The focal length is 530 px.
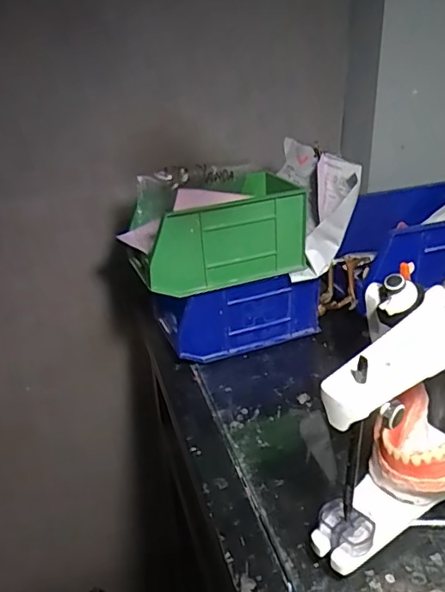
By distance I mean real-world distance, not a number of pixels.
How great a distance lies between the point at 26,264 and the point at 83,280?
3.05 inches

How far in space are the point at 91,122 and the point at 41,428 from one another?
0.564 m

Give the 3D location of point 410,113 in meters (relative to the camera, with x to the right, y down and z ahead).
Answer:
(0.249, -0.242, 0.700)

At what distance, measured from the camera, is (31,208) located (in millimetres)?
686

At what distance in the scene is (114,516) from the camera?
963 mm

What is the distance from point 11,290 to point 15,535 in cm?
48.1

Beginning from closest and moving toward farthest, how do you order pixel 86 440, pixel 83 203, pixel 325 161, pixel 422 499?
pixel 422 499, pixel 325 161, pixel 83 203, pixel 86 440

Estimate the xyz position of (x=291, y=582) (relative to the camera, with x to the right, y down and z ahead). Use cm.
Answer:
(4.5, 19.0, 34.7)

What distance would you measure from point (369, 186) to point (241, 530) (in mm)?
505

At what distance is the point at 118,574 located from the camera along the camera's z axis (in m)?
0.989

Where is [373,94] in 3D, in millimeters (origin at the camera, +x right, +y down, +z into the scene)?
(193, -257, 672)

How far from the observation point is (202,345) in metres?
0.549

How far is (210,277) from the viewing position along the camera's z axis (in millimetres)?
512

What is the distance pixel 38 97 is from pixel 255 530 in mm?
411

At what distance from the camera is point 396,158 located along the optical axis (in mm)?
721

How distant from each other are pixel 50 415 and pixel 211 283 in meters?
0.503

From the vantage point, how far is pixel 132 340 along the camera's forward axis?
0.827m

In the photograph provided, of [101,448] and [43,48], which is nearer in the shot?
[43,48]

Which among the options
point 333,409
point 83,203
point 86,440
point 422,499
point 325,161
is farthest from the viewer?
point 86,440

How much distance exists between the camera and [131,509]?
96.5 cm

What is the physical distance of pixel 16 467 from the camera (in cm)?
89.8
